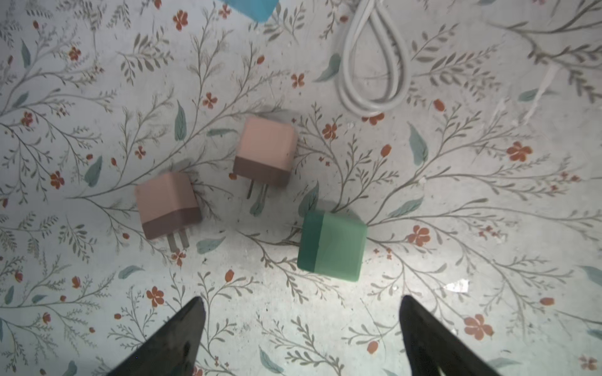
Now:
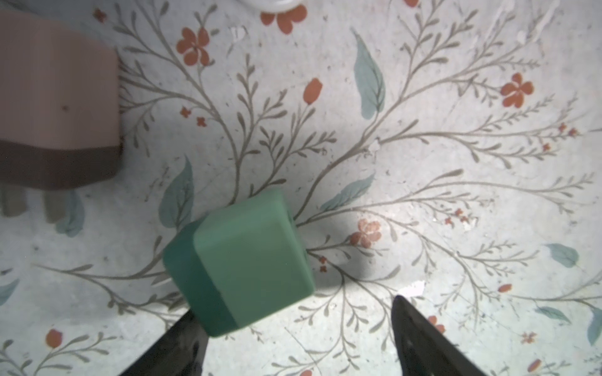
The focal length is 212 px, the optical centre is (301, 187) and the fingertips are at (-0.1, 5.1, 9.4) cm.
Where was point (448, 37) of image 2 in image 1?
[465, 124]
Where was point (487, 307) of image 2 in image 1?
[533, 317]
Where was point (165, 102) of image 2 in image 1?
[312, 154]
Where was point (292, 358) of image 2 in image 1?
[363, 326]
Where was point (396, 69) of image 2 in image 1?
[434, 140]
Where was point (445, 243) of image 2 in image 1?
[481, 251]
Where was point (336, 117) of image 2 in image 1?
[399, 163]
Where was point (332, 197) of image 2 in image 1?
[396, 209]
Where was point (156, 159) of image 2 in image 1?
[303, 180]
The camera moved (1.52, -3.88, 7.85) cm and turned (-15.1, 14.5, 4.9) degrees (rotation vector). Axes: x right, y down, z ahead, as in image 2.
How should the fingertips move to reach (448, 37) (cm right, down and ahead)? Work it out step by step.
In image 1: (465, 124)
Lens distortion: small
Corrected for the turn = (465, 124) rotated by (15.1, -14.5, -4.9) degrees = (398, 60)
Parallax in x = 398 - 448 = -50 px
Pixels from centre = 398 - 301 = 97 px
Depth = (focal length * move right - pixels from centre * move ahead) / parallax = (212 * 1.52 - 97 * 7.85) / (-50) = (322.24 - 761.45) / (-50) = -439.21 / (-50) = 8.8 cm
Right of the camera ~ 6.1 cm
Down from the camera ~ -5.9 cm
Offset = (right, down, depth) - fingertips = (6.1, -5.9, 8.8) - (-0.1, 5.1, 9.4) = (6.2, -11.0, -0.6) cm
If I closed now, would that point be between the fingertips? no
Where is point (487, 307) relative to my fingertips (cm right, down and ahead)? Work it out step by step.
In image 1: (533, 317)
Lens distortion: small
Corrected for the turn = (533, 317) rotated by (15.1, -14.5, -4.9) degrees = (430, 221)
Parallax in y = 221 - 307 = -86 px
Pixels from centre = 221 - 187 = 34 px
Depth = (focal length * move down - pixels from centre * move ahead) / parallax = (212 * (-3.88) - 34 * 7.85) / (-86) = (-822.56 - 266.9) / (-86) = -1089.46 / (-86) = 12.7 cm
Right of the camera ~ 11.2 cm
Down from the camera ~ 6.7 cm
Offset = (right, down, depth) - fingertips = (11.2, 6.7, 12.7) - (-0.1, 5.1, 9.4) = (11.3, 1.6, 3.3) cm
If I closed now, would that point be between the fingertips? no
